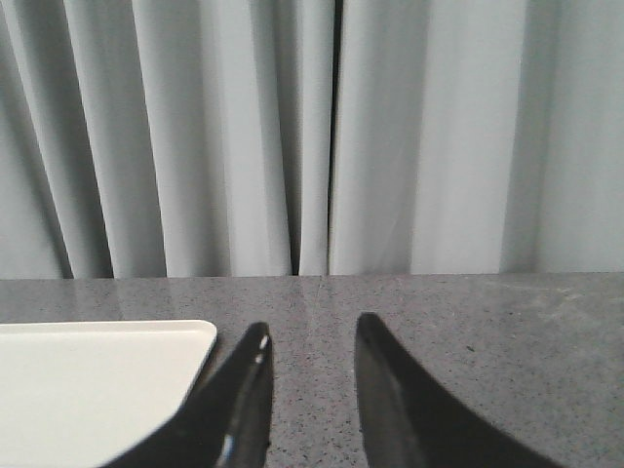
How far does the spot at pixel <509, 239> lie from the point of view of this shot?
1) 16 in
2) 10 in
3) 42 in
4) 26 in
4) 26 in
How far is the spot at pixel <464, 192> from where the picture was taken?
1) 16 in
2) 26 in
2) 26 in
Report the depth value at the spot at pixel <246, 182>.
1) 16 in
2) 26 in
2) 26 in
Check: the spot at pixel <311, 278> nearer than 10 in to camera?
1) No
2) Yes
1) No
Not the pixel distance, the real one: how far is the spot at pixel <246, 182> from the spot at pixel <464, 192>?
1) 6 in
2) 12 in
2) 12 in
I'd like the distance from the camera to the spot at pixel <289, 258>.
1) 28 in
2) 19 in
1) 28 in
